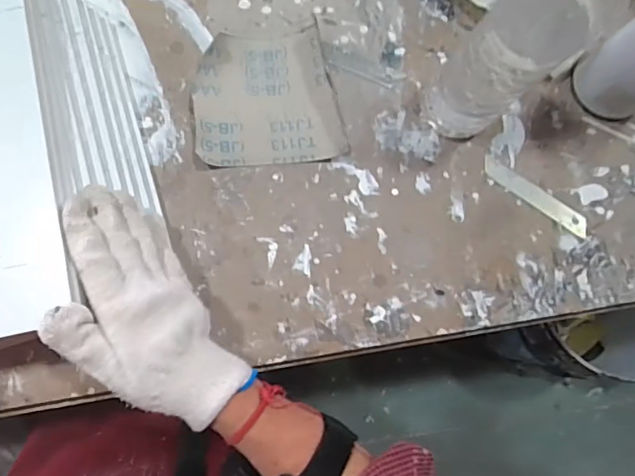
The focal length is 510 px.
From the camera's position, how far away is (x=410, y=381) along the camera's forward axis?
1.253 m

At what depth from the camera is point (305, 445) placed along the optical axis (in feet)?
1.065

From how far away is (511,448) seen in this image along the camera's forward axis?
4.228 feet

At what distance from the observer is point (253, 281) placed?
16.65 inches

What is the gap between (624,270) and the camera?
1.576ft

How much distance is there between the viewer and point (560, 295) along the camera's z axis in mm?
466

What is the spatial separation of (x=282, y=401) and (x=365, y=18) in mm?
347

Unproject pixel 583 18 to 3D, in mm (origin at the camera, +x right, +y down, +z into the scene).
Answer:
(162, -139, 359)

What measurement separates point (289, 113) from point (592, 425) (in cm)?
119.2

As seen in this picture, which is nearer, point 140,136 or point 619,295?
point 140,136

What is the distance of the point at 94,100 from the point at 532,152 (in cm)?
37.3

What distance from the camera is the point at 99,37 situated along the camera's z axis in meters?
0.408

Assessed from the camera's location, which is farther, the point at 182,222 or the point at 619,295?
the point at 619,295

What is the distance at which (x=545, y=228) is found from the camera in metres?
0.475

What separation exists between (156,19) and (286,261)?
25.1 centimetres

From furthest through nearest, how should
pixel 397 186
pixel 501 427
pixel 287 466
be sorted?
1. pixel 501 427
2. pixel 397 186
3. pixel 287 466

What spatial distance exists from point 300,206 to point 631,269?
27.9 cm

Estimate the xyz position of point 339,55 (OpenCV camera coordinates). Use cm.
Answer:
(1.6, -16.5, 47.2)

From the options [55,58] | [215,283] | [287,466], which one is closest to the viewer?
[287,466]

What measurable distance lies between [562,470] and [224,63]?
1.271 metres

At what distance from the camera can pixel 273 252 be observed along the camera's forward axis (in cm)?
43.0

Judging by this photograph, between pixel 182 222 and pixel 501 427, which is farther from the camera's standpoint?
pixel 501 427

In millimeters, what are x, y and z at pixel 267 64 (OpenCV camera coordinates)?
(-47, -156, 456)
